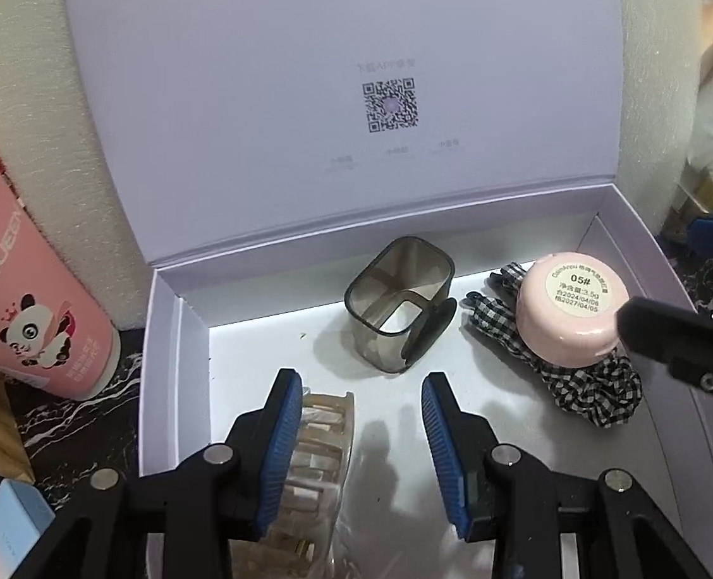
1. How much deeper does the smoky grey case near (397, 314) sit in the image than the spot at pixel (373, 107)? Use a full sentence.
The camera's distance to the smoky grey case near (397, 314) is greater than its distance to the spot at pixel (373, 107) by 0.06 metres.
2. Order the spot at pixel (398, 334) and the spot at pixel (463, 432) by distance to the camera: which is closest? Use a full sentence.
Of the spot at pixel (398, 334) and the spot at pixel (463, 432), the lower depth value goes to the spot at pixel (463, 432).
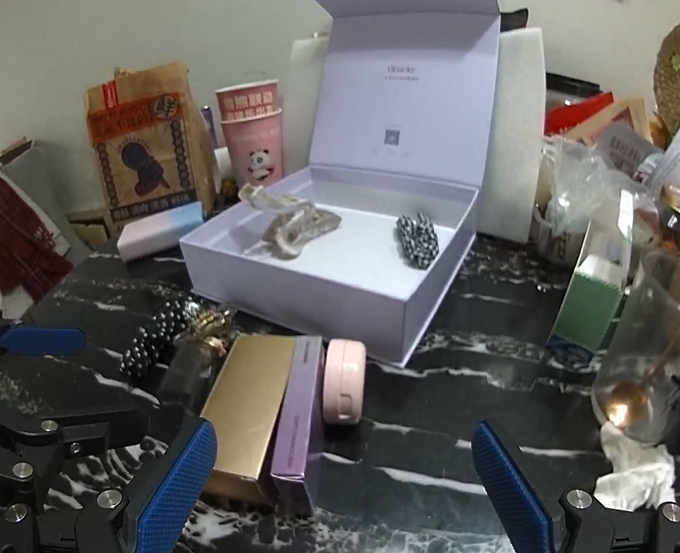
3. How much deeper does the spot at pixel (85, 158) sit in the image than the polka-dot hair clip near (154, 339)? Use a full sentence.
The camera's distance to the spot at pixel (85, 158) is greater than its distance to the polka-dot hair clip near (154, 339) by 0.62 metres.
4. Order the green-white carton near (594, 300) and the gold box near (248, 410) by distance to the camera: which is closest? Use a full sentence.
Of the green-white carton near (594, 300) and the gold box near (248, 410), the lower depth value goes to the gold box.
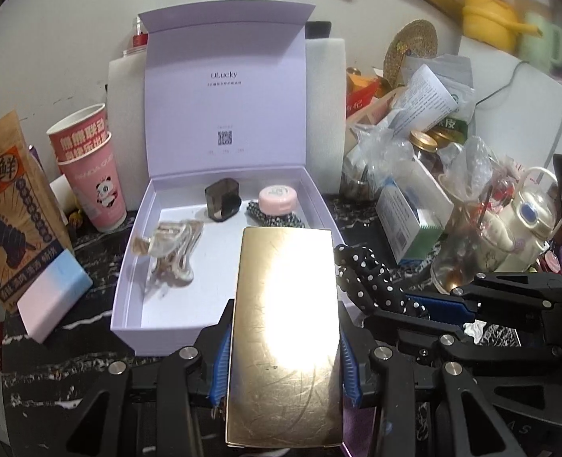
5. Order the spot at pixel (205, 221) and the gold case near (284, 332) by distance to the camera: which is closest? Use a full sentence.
Of the spot at pixel (205, 221) and the gold case near (284, 332), the lower depth value goes to the gold case near (284, 332).
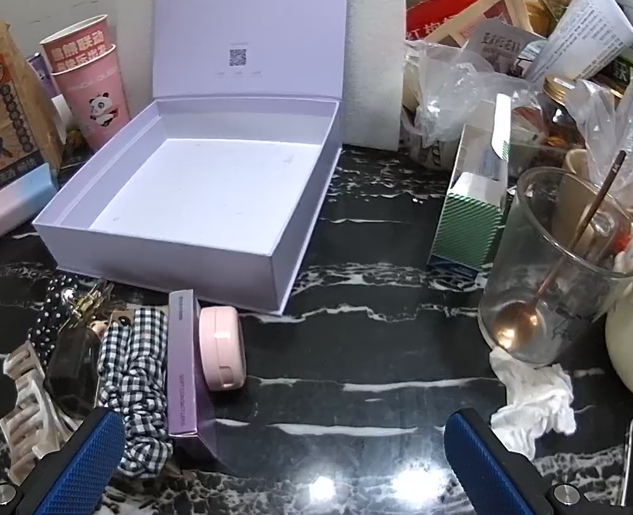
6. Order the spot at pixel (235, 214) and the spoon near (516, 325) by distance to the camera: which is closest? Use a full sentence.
Of the spot at pixel (235, 214) and the spoon near (516, 325), the lower depth value goes to the spoon near (516, 325).
